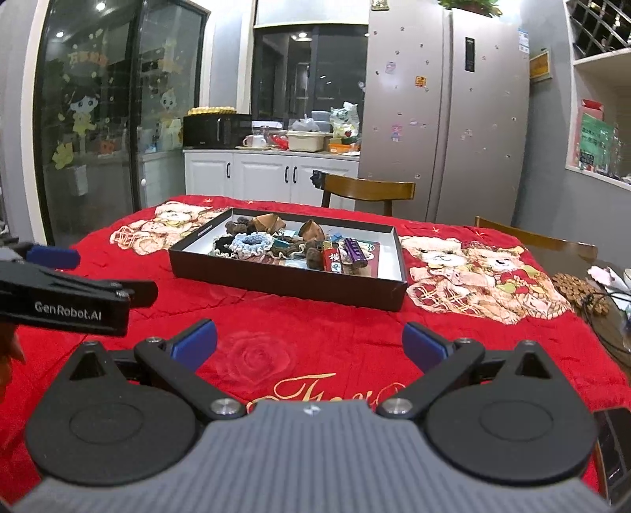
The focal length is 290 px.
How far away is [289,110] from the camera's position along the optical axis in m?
2.283

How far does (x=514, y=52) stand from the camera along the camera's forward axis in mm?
1022

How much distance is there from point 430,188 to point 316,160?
0.783m

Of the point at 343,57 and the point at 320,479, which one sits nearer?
the point at 320,479

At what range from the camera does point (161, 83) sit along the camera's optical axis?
175.9 cm

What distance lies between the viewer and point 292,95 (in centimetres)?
223.1

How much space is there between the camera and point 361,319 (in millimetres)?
330

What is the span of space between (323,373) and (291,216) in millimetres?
360

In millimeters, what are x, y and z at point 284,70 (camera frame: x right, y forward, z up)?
(-237, 2163, 1536)

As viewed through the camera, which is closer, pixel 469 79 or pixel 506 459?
pixel 506 459

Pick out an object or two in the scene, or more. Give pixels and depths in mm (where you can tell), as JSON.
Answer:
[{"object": "shallow black box", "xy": [283, 282], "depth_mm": 361}, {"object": "trivet", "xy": [575, 289]}, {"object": "blue scrunchie", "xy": [251, 241], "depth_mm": 461}, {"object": "red bear-print cloth", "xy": [473, 277], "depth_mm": 427}, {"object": "red lighter", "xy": [331, 257], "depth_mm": 398}, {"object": "purple lighter", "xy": [354, 252], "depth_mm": 431}]

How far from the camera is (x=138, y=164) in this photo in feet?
5.722

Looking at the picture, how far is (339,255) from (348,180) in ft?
3.050

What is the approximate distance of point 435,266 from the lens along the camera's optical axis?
0.464 m

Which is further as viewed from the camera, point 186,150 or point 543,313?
point 186,150

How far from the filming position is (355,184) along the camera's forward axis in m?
1.270

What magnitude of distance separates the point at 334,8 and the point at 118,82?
1.716 m

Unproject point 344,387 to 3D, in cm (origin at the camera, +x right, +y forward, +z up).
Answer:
(2.8, 23.4, -11.8)
